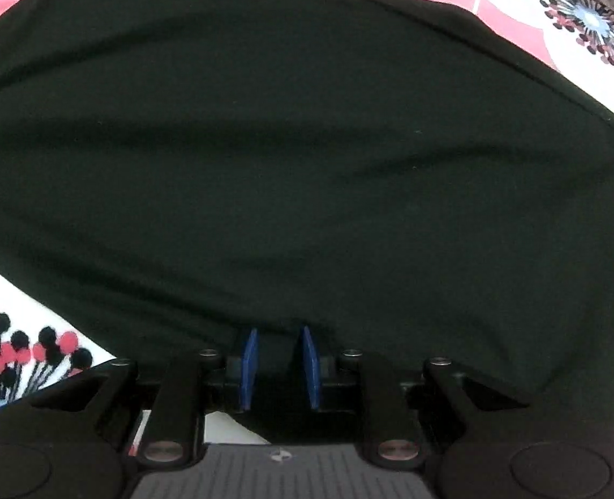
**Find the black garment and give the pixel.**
(x=264, y=149)

